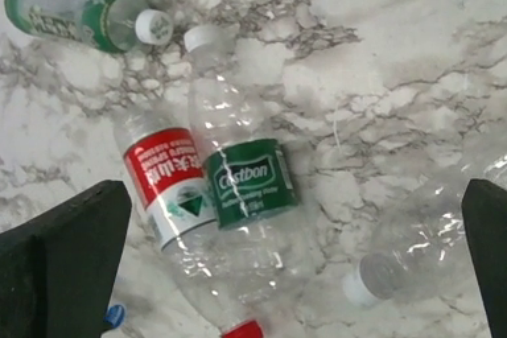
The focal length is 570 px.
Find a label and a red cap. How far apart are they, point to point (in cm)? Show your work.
Label: pixel (246, 168), depth ≈ 42.9 cm
Red cap: pixel (242, 337), depth ≈ 44.4 cm
Offset in the image plane ≈ 13.3 cm
Depth offset = 44.4 - 42.9 = 1.5 cm
Straight-line distance = √(offset in the image plane² + depth offset²) = √(13.3² + 1.5²) = 13.4 cm
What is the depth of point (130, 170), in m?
0.491
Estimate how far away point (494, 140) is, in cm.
38.0
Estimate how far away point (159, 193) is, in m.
0.470
